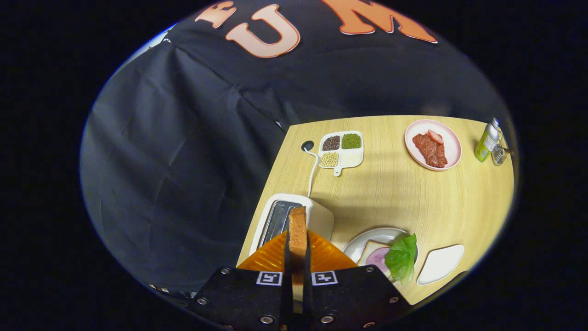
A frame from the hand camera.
Question: How far does the toaster at (x=317, y=214) lie from the point of view of this shot? No need to be exact.
Answer: 286 mm.

Question: What distance separates the plate at (x=366, y=236) from the camera? No need to be exact.
Answer: 307 mm.

Question: Measure how far the toaster at (x=317, y=214) and the plate at (x=366, y=236) are from each other. No need to be exact.
Answer: 156 mm.

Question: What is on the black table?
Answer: The table is light wood, not black; it holds food and a toaster.

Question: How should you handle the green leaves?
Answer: Hold them gently so they don't get crushed or torn.

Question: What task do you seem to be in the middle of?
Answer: Making a sandwich with toast

